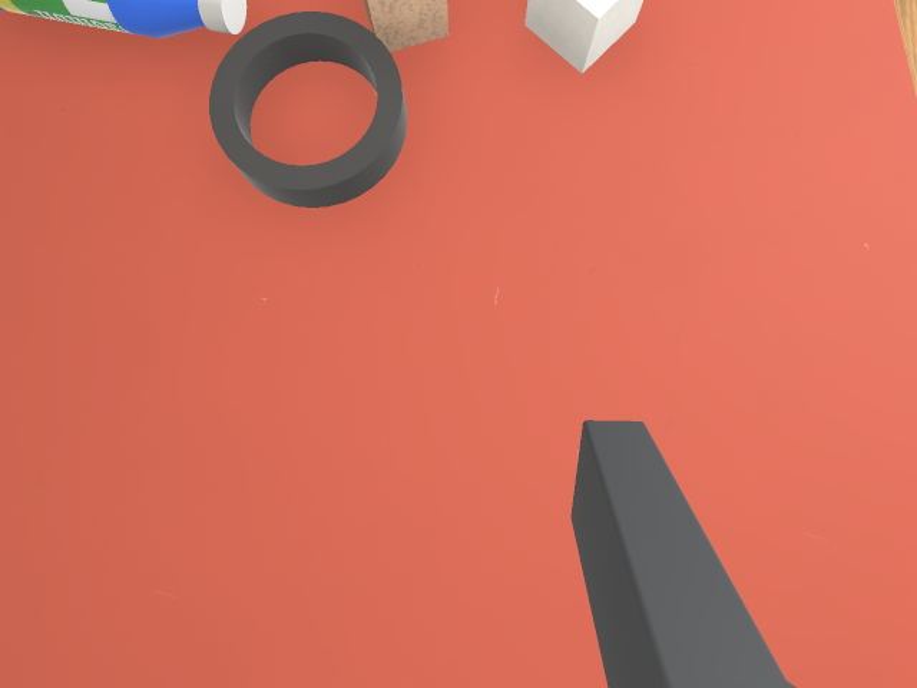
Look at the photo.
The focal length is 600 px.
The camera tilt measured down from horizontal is 80°.
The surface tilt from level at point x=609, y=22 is 90°.
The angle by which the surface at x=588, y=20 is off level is 89°.
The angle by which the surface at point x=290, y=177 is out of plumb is 90°.
